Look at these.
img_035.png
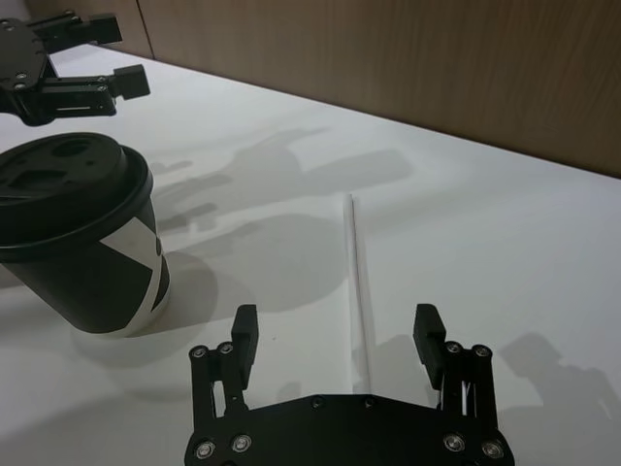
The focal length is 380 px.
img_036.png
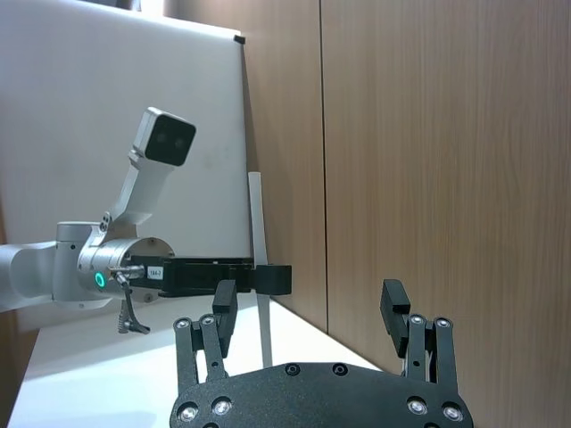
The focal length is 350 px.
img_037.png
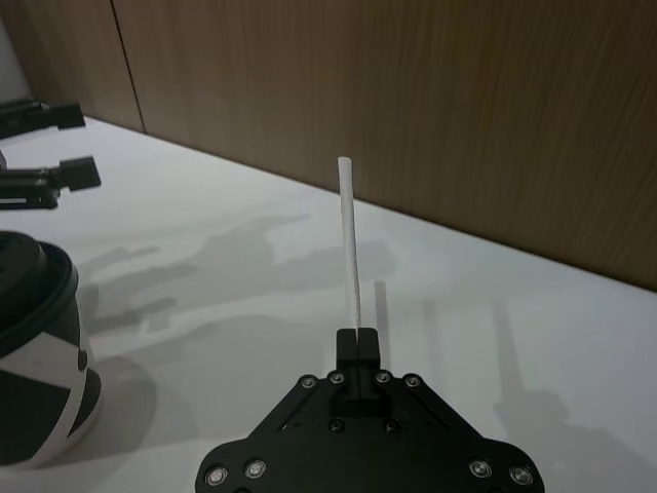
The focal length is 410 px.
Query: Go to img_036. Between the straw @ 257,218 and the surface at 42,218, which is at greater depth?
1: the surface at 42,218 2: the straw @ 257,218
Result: 1
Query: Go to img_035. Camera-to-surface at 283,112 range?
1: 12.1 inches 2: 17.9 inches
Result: 2
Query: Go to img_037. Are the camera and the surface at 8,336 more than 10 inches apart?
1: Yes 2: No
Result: 2
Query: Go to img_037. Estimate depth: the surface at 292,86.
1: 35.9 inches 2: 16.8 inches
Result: 2
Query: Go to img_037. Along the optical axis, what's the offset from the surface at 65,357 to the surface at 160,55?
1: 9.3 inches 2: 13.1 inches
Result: 2
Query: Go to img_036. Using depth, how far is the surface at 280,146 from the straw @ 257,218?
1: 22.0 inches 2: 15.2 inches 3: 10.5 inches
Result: 1
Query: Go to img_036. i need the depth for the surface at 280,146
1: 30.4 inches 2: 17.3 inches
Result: 1
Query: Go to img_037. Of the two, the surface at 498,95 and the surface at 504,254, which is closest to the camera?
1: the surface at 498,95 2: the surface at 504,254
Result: 1
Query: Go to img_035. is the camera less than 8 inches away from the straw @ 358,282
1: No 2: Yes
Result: 1
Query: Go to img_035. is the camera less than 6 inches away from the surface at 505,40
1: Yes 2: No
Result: 2
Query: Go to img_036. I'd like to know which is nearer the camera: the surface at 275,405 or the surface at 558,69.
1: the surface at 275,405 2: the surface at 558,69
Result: 1
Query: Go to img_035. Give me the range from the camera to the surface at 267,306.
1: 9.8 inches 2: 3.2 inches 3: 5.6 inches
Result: 1
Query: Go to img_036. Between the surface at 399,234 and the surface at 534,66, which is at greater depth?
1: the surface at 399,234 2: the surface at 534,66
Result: 1
